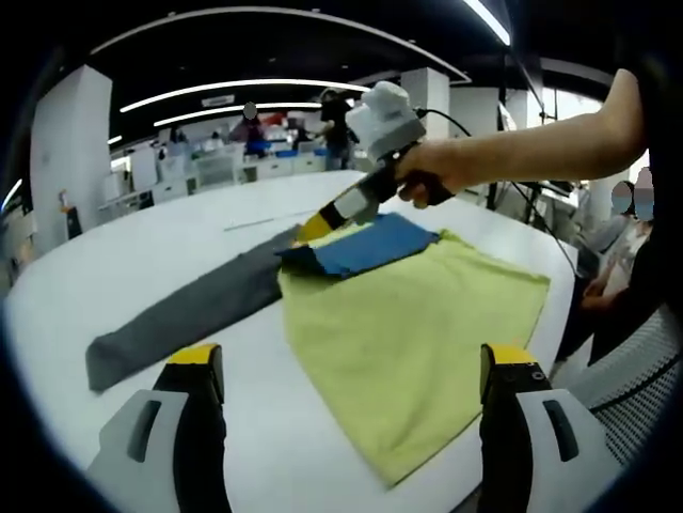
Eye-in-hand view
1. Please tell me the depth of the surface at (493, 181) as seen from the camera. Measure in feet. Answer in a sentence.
From the lens, the surface at (493, 181) is about 0.6 feet away.
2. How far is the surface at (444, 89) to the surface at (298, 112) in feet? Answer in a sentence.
The actual distance between the surface at (444, 89) and the surface at (298, 112) is close to 12.7 feet.
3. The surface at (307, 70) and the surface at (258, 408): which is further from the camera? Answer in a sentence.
Given the surface at (307, 70) and the surface at (258, 408), the farther one from the lens is the surface at (307, 70).
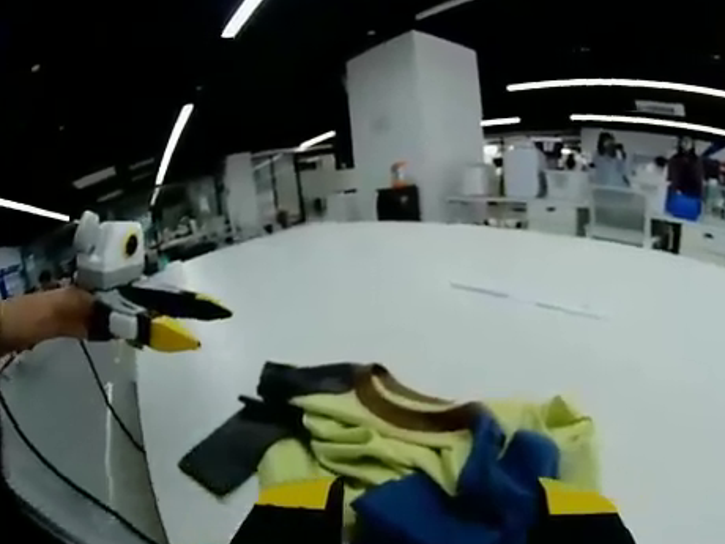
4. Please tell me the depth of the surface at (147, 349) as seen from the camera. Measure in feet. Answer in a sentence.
From the lens, the surface at (147, 349) is about 1.9 feet away.
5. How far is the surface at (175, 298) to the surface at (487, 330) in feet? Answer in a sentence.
The actual distance between the surface at (175, 298) and the surface at (487, 330) is close to 1.3 feet.
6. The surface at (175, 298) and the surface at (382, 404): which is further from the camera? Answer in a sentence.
Given the surface at (175, 298) and the surface at (382, 404), the farther one from the lens is the surface at (175, 298).
